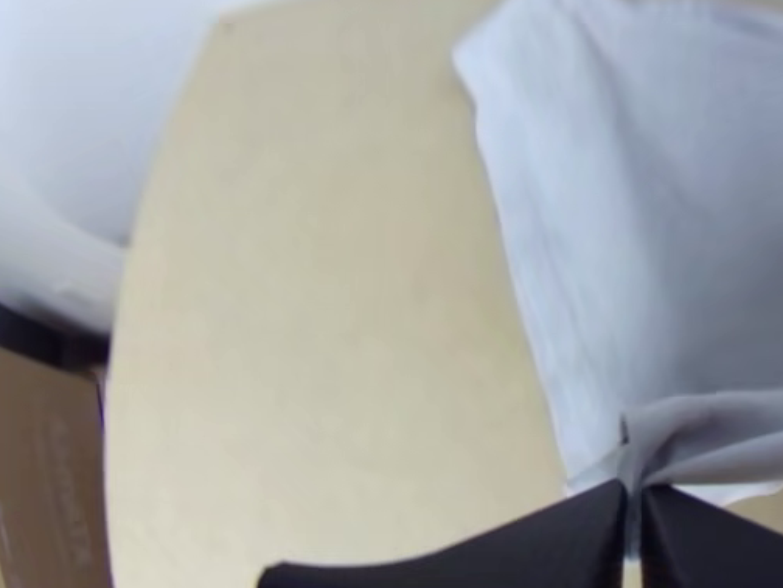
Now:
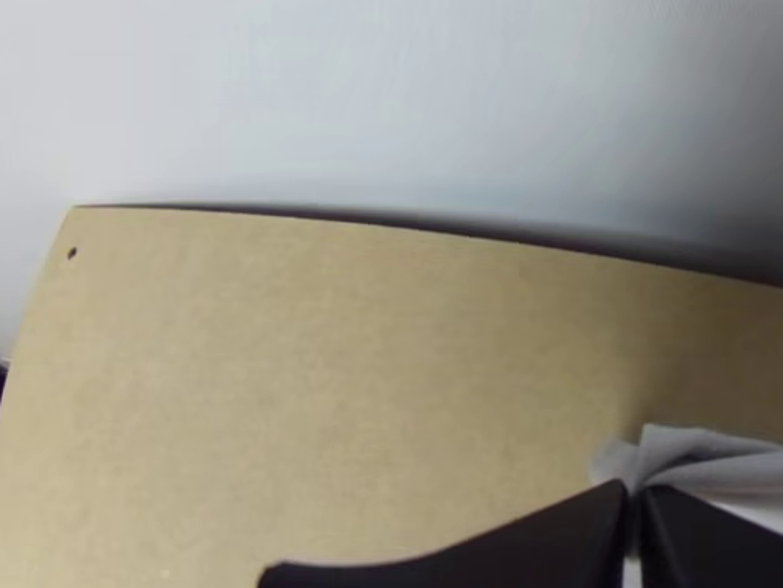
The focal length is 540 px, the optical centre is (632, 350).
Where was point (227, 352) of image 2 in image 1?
[353, 21]
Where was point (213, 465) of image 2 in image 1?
[348, 58]
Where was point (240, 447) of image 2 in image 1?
[363, 48]
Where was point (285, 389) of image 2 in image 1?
[387, 25]
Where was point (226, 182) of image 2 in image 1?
out of view
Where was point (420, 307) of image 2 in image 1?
out of view
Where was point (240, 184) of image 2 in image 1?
out of view
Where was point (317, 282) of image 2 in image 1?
out of view
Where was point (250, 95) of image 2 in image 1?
out of view
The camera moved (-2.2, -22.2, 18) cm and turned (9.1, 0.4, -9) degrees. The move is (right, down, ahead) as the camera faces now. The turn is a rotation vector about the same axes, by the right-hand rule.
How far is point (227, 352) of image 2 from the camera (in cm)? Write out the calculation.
Same point in image 1: (353, 21)
Lens distortion: too large to triangulate
Estimated depth ≈ 15.6 cm
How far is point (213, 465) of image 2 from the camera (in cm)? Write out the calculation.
Same point in image 1: (348, 58)
Lens distortion: too large to triangulate
Estimated depth ≈ 14.2 cm
